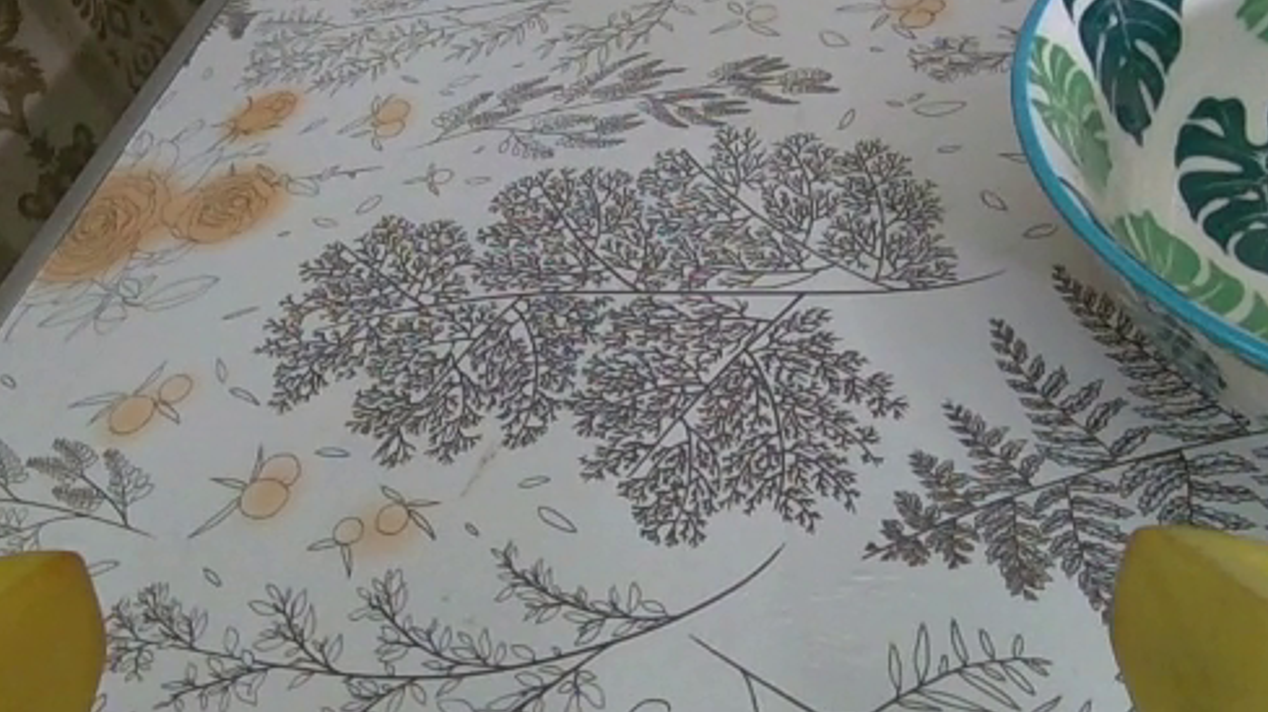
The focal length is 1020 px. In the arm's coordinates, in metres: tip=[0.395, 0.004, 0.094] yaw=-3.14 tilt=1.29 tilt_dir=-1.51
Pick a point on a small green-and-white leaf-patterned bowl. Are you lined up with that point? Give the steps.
Small green-and-white leaf-patterned bowl: at (1212, 61)
Where the gripper would land if lowered vertically: below the picture
Offset right in the picture ≈ 0.109 m
Offset up in the picture ≈ 0.112 m
Picture right, in the arm's axes = (cos(yaw), sin(yaw)) = (cos(-3.14), sin(-3.14)) = (-1.000, -0.002)
Picture up, in the arm's axes = (-sin(yaw), cos(yaw)) = (0.002, -1.000)
Move = offset right * picture right + offset up * picture up = 0.109 * (-1.000, -0.002) + 0.112 * (0.002, -1.000) = (-0.109, -0.112) m
Target = tip + move = (0.395, 0.004) + (-0.109, -0.112) = (0.286, -0.108) m
Length of the move = sqrt((-0.109)^2 + (-0.112)^2) = 0.156 m
Lined up (within 0.02 m)? 0.156 >= 0.02, so no
